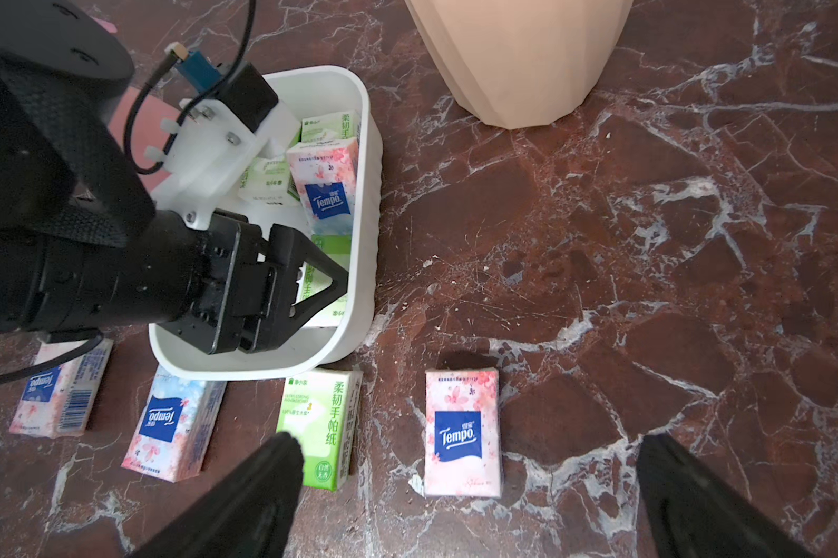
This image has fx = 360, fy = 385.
In this image, how far are the gripper's fingertips from the white storage box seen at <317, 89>? Answer: 332 mm
How far do the arm's fingertips sit from the pink floral pocket tissue packet seen at <461, 394>? Answer: 164 mm
